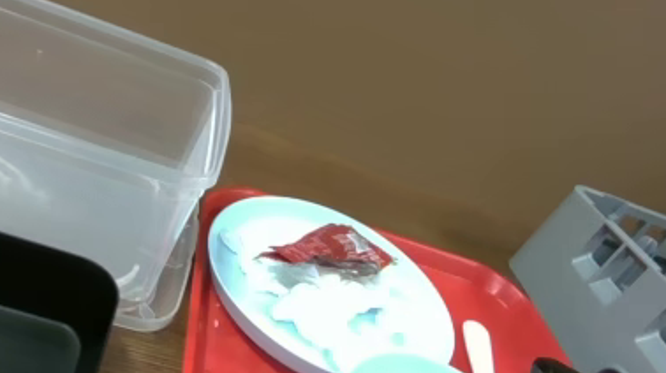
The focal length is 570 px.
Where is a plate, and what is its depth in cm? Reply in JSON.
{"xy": [277, 217], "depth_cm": 45.9}
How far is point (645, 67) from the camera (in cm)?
59.8
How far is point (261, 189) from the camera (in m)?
0.52
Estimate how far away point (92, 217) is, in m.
0.39
